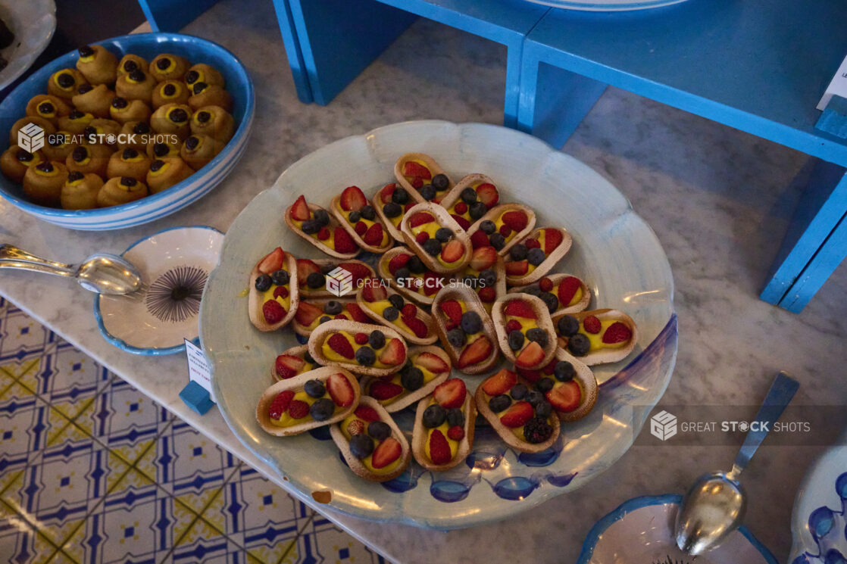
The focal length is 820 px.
(1) I'm curious how wide the spoon handle near [765, 419] is.
Solution: 19 millimeters
(2) How much length does the round decorative plate with black lines near [162, 291] have?
Solution: 160 millimeters
(3) The silver serving spoon near [725, 489]: how long?
Solution: 174 millimeters
(4) Which would the camera see as farther away: the silver serving spoon near [725, 489] or the round decorative plate with black lines near [162, 291]?
Solution: the round decorative plate with black lines
